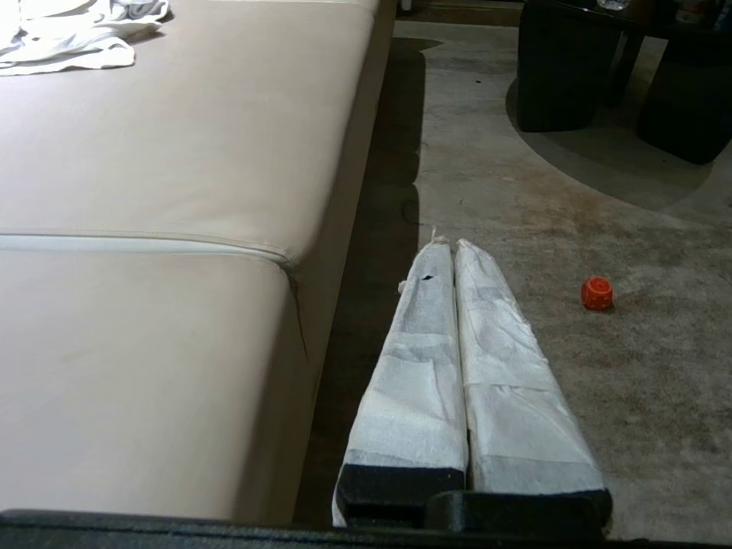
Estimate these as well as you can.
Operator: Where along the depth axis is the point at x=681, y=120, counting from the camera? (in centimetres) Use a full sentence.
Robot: From the viewpoint of this photo, the point at x=681, y=120 is 133.1 centimetres away.
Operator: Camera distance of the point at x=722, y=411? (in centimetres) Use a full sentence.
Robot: The distance between the lens and the point at x=722, y=411 is 81.2 centimetres.
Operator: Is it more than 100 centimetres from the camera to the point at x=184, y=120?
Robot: no
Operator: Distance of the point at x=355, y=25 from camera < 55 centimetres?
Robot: no
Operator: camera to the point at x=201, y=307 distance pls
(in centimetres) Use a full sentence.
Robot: From the lens, the point at x=201, y=307 is about 43.7 centimetres away.
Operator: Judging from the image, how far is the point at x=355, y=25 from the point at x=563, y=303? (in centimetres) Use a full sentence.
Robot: The straight-line distance between the point at x=355, y=25 and the point at x=563, y=303 is 68.1 centimetres.
